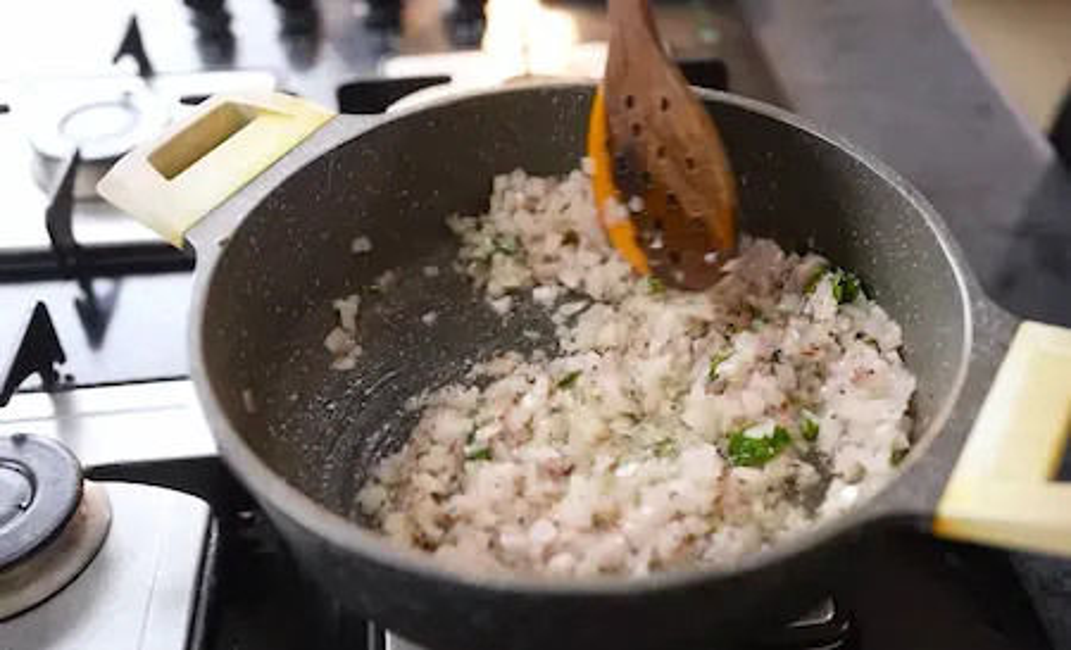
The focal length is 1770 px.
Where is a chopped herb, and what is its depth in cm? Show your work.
Location: (758, 448)
Opposite edges: (729, 453), (791, 439)
Size in the image = √((791 − 729)² + (453 − 439)²) = 64 px
True size ≈ 2.4 cm
Depth = focal length × true size / size in the image = 1770 × 2.4 / 64 = 66.4 cm
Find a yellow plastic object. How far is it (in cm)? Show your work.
Location: (208, 158)
Opposite edges: (120, 208), (310, 103)
Size in the image = √((310 − 120)² + (208 − 103)²) = 217 px
True size ≈ 8.2 cm
Depth = focal length × true size / size in the image = 1770 × 8.2 / 217 = 66.9 cm
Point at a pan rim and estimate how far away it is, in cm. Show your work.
Location: (581, 586)
Opposite edges: (239, 479), (967, 329)
Size in the image = √((967 − 239)² + (479 − 329)²) = 743 px
True size ≈ 22.4 cm
Depth = focal length × true size / size in the image = 1770 × 22.4 / 743 = 53.4 cm
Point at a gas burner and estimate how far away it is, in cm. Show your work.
Location: (91, 132)
Opposite edges: (32, 163), (167, 103)
Size in the image = √((167 − 32)² + (163 − 103)²) = 148 px
True size ≈ 6.6 cm
Depth = focal length × true size / size in the image = 1770 × 6.6 / 148 = 78.9 cm
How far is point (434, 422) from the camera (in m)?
0.705
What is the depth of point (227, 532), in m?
0.645
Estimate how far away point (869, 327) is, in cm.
69.4
